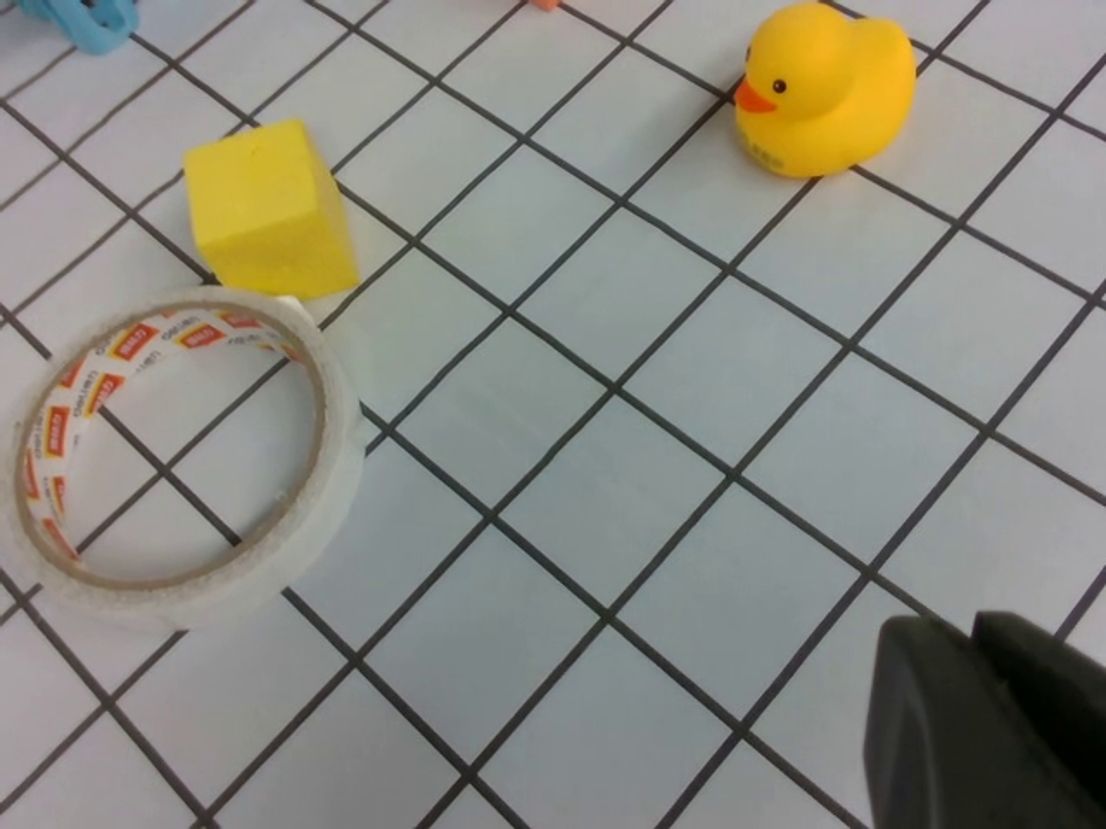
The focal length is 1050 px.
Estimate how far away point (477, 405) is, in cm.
27.7
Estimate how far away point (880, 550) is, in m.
0.245
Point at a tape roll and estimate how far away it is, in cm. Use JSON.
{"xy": [173, 465], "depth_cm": 28.1}
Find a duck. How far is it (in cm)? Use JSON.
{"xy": [826, 85], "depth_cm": 26.9}
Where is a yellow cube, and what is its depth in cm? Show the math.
Pixel: (268, 208)
Edges: (247, 131), (287, 294)
Apparent size = √((287 - 247)² + (294 - 131)²) = 168 px
Actual size ≈ 4.4 cm
Depth = focal length × actual size / apparent size = 1050 × 4.4 / 168 = 27.5 cm
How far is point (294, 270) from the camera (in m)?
0.287
